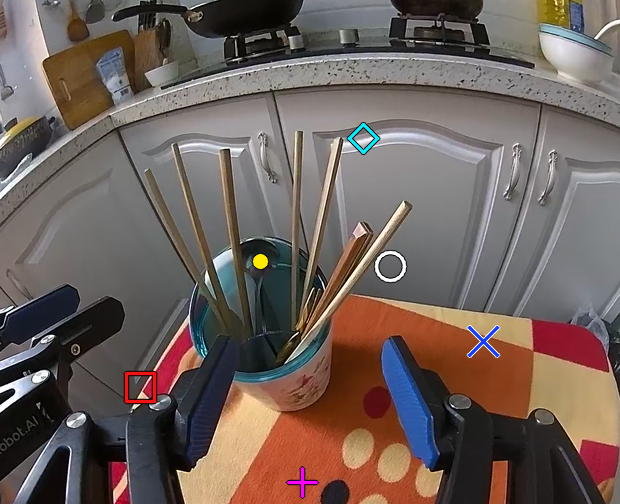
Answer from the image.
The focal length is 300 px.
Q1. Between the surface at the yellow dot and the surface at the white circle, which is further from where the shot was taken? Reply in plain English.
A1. Between the surface at the white circle and the surface at the yellow dot, the more distant from the lens is the surface at the white circle.

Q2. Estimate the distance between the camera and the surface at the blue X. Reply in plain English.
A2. The distance between the lens and the surface at the blue X is 300 mm.

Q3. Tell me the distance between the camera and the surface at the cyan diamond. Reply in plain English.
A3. From the viewpoint of this photo, the surface at the cyan diamond is 479 mm away.

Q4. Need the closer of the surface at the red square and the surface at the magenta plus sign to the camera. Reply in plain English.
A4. Depth-wise, of the surface at the red square and the surface at the magenta plus sign, the nearer is the surface at the magenta plus sign.

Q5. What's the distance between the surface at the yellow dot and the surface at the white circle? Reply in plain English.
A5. The segment joining the surface at the yellow dot and the surface at the white circle has a length of 452 mm.

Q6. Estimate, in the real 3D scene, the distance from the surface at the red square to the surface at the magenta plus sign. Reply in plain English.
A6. A straight line from the surface at the red square to the surface at the magenta plus sign would be 775 mm long.

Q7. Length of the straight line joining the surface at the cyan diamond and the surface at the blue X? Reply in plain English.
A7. The segment joining the surface at the cyan diamond and the surface at the blue X has a length of 359 mm.

